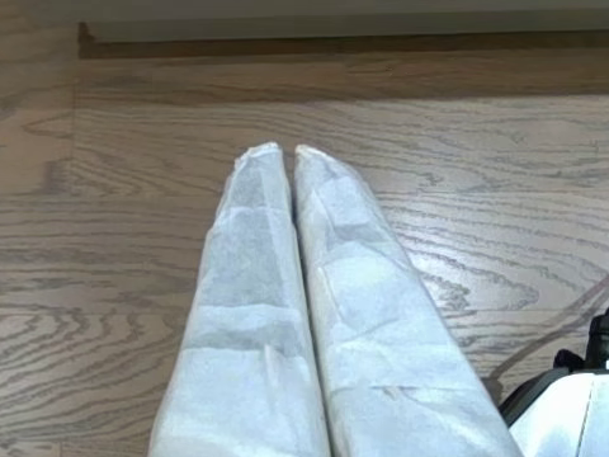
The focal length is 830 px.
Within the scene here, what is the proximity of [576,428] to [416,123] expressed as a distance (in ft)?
1.388

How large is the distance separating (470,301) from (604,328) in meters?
0.225

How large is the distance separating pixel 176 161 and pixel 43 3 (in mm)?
223

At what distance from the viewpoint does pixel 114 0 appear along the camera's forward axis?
0.822 meters

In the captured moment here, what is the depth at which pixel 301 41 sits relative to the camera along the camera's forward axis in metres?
0.965

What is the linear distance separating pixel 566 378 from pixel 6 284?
22.48 inches

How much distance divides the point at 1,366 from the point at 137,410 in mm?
155

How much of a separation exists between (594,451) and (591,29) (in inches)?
21.53

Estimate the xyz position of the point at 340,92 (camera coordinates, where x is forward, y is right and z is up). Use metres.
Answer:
(0.956, 0.039, 0.157)

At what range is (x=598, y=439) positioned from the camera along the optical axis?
631 mm

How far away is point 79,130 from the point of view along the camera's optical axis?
92.3 cm

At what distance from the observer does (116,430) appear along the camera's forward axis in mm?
849

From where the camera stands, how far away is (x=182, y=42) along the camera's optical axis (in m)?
0.952

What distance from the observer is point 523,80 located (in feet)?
3.200

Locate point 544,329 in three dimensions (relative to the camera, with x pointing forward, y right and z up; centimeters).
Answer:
(90.8, 25.1, -10.6)

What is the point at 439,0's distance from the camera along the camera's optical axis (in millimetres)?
866

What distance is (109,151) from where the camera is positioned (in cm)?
92.0

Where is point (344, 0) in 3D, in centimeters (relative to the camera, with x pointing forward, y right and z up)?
(85.3, 3.9, 23.4)
